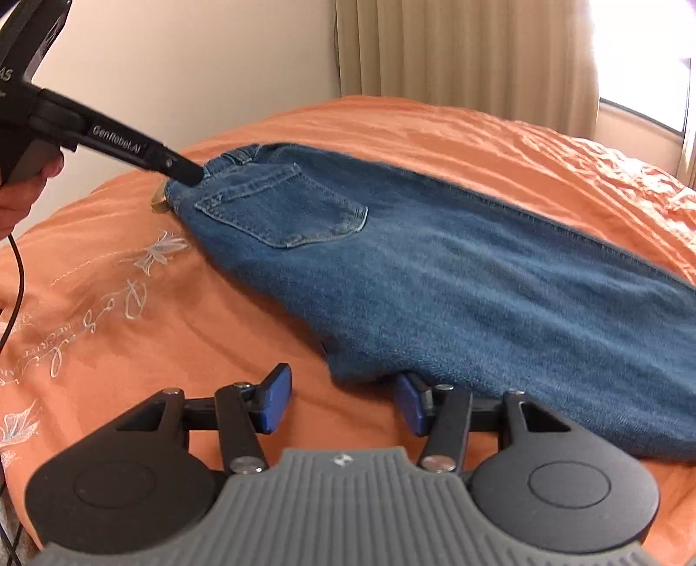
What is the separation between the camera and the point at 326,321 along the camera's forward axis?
0.576ft

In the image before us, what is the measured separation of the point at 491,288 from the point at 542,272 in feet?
0.203

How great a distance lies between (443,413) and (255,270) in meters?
0.182

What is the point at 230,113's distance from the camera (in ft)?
3.838

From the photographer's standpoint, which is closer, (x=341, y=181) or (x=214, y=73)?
(x=341, y=181)

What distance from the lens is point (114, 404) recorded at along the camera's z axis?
164 millimetres

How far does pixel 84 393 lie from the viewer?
168mm

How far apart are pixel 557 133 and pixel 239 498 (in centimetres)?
106.7

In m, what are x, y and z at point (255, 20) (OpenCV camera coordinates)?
(-0.386, -1.197, 1.028)

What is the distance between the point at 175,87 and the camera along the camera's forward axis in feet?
2.961

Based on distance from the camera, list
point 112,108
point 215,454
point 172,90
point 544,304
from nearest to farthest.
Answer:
point 215,454, point 544,304, point 112,108, point 172,90

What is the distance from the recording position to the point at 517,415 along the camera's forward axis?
72 mm

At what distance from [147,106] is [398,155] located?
0.959 meters

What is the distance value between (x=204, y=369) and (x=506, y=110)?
1.669 meters

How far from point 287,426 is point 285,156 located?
33.3 cm

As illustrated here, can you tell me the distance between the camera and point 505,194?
360 mm

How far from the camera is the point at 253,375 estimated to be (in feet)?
0.608

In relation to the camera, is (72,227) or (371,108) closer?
(72,227)

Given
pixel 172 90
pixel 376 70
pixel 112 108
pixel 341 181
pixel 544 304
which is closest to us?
pixel 544 304

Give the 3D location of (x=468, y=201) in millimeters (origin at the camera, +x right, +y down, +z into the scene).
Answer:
(131, -96, 318)

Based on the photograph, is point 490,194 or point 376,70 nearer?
point 490,194

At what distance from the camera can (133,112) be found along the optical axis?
81.0cm

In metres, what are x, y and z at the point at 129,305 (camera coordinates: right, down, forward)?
(-0.182, 0.011, 0.236)
